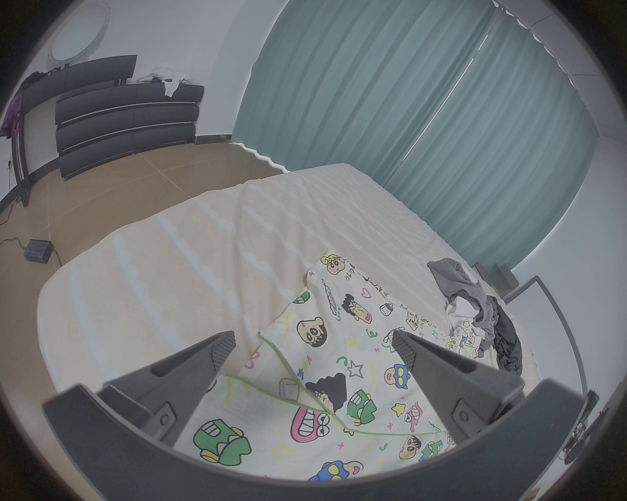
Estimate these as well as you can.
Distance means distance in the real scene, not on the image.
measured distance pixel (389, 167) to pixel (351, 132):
43 cm
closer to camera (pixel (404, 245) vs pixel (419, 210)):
pixel (404, 245)
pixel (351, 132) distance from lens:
120 cm
